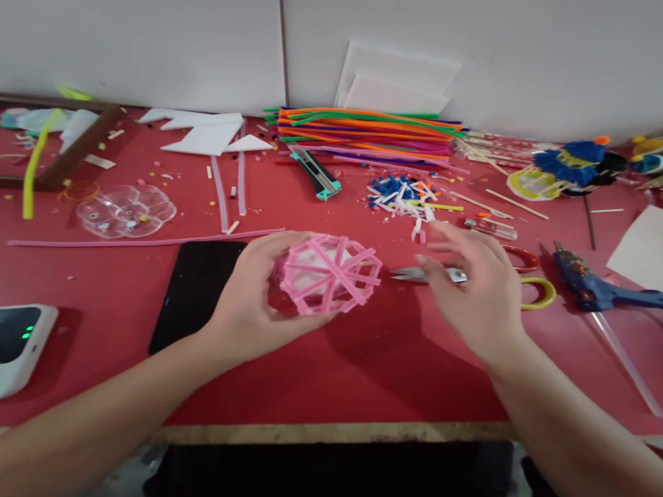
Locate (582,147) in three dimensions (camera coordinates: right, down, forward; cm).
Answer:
(34.1, -18.3, 33.5)

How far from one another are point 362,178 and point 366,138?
0.328 feet

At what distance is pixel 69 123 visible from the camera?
1.149ft

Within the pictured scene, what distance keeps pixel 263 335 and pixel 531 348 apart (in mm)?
202

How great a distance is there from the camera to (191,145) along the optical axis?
38.4 cm

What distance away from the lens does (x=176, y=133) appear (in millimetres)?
401

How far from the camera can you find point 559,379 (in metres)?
0.198

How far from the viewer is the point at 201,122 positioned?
408 mm

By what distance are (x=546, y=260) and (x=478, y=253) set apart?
23.3cm

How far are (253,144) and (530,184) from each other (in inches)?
18.34

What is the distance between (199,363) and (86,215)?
28.9 cm

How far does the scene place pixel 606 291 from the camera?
1.040ft

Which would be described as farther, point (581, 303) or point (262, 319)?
point (581, 303)

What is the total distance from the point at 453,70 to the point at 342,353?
521mm

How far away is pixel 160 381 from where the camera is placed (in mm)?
192

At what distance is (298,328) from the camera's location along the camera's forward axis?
0.195m

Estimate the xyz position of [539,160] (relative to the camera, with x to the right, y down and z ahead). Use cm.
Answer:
(30.9, -17.4, 36.6)

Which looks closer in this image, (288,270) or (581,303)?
(288,270)

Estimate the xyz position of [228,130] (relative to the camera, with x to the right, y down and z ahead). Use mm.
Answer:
(-171, -259, 406)

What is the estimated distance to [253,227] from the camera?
327 mm
